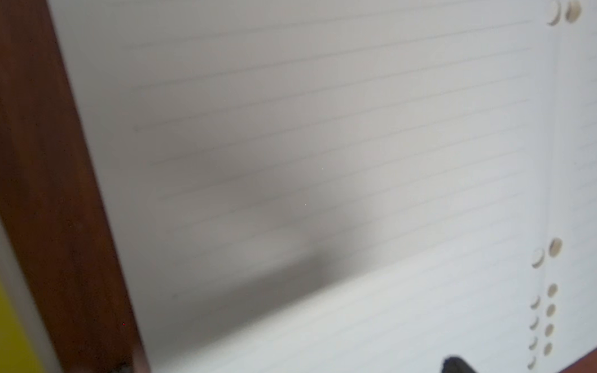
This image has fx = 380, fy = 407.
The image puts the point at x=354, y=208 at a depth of 11.4 centimeters.
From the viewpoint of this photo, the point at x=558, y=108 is 13.9 centimeters away.
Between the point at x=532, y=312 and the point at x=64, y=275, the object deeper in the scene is the point at x=532, y=312.
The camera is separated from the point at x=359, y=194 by 11.3 centimeters.
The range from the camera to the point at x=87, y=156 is 8.2 centimeters.
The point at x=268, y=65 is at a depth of 9.2 centimeters.
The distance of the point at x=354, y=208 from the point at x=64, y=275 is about 7.6 centimeters.
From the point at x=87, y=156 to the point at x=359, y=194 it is 7.2 centimeters.
